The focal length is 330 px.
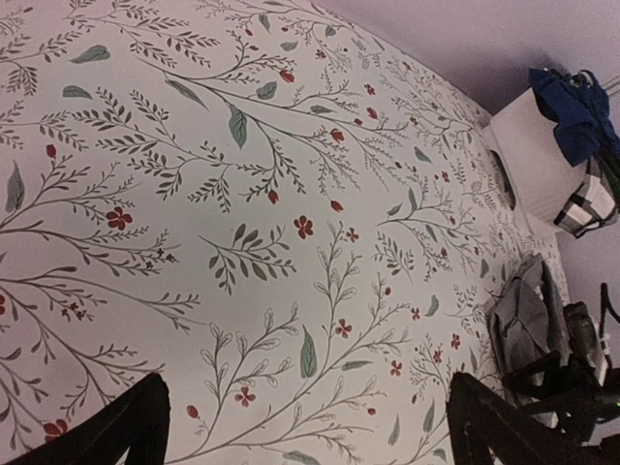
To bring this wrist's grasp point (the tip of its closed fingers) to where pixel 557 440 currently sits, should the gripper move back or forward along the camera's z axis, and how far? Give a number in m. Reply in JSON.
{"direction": "back", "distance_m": 0.045}

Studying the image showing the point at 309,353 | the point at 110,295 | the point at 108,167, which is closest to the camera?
the point at 110,295

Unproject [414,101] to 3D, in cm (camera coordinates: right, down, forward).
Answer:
(14.5, -17.3, 41.1)

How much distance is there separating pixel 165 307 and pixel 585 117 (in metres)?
0.549

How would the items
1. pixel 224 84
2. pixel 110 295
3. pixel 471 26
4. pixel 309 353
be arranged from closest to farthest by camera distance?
pixel 110 295
pixel 309 353
pixel 224 84
pixel 471 26

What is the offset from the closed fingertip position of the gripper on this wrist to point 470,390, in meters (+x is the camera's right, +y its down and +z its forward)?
(0.047, -0.005, -0.014)

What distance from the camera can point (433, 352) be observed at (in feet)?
0.898

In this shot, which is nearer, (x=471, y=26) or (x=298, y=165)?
(x=298, y=165)

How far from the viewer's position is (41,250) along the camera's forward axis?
0.139 m

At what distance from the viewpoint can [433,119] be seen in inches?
16.81

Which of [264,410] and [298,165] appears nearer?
[264,410]

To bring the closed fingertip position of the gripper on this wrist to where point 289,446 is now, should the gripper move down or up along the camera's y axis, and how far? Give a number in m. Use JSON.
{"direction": "down", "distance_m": 0.085}

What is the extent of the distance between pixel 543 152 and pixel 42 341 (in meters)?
0.618

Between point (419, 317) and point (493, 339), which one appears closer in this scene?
point (419, 317)

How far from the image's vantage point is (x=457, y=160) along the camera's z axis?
0.424m

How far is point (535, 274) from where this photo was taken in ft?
1.448

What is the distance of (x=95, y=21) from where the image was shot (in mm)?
194

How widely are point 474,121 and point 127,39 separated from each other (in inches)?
21.85

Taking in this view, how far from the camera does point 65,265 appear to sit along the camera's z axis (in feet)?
0.476

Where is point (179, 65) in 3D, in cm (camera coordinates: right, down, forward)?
(-10.1, -12.9, 22.7)

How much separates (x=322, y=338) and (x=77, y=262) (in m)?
0.162

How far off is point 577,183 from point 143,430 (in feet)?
1.783

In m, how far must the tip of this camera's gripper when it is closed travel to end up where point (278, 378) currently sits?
0.108

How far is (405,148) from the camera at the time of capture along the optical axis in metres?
0.354

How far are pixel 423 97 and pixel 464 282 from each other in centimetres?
27.0

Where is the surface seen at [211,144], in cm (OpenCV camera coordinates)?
(-6.7, -5.9, 22.1)

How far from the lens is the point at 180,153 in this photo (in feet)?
0.673
